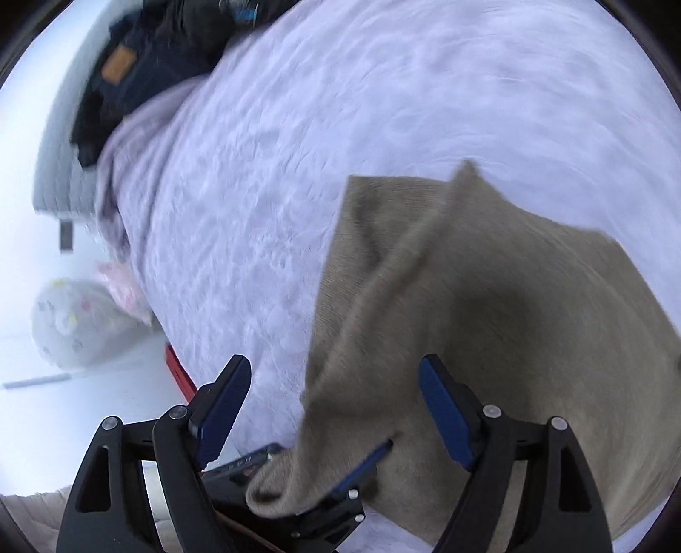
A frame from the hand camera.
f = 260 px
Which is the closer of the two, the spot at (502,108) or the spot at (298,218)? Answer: the spot at (502,108)
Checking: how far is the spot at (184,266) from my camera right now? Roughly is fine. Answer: ~39 cm
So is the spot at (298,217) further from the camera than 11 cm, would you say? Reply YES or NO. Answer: YES
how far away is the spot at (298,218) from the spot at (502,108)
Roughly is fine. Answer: ~20 cm
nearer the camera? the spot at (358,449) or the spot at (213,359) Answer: the spot at (358,449)
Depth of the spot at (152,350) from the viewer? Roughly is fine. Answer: ~121 cm
